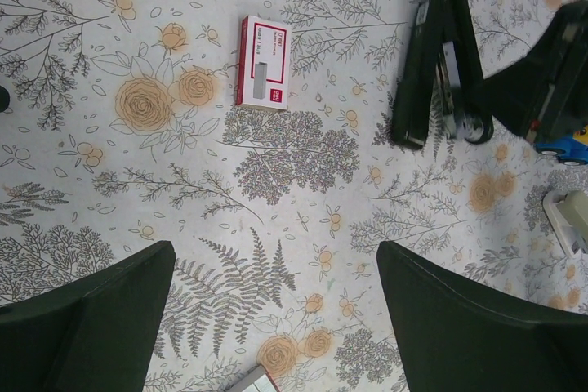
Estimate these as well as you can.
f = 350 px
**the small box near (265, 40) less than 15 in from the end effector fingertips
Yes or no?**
Yes.

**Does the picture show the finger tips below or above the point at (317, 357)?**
Above.

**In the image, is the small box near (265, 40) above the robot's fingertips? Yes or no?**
Yes.

